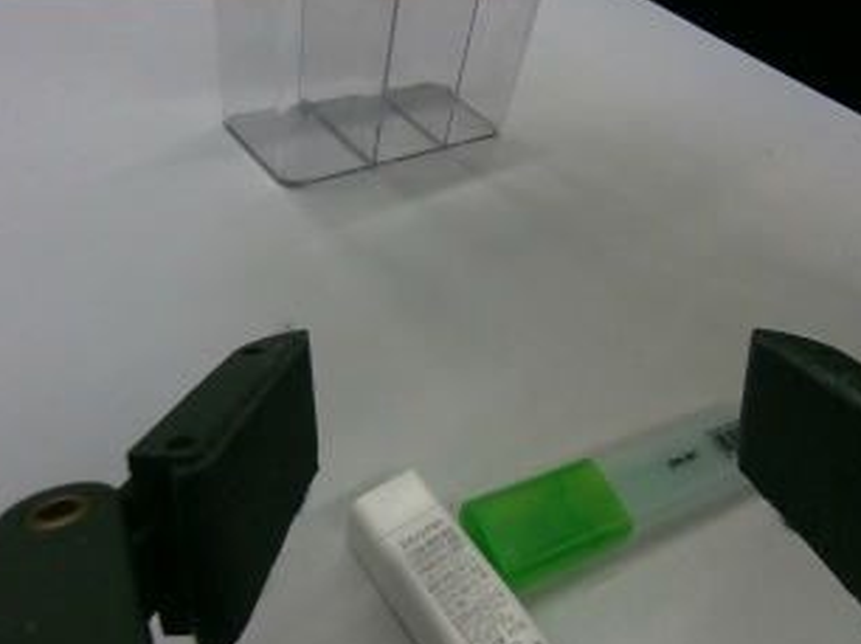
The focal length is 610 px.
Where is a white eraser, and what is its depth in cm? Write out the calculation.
Location: (448, 577)
Opposite edges: (404, 622), (486, 558)
Apparent size = sqrt((486 - 404)**2 + (622 - 558)**2) = 104 px
True size ~ 2.3 cm
Distance = focal length * true size / apparent size = 610 * 2.3 / 104 = 13.5 cm
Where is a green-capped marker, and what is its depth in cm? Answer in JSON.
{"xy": [589, 504], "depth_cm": 16.0}
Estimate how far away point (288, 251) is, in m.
0.22
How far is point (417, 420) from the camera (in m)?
0.19
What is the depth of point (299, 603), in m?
0.14
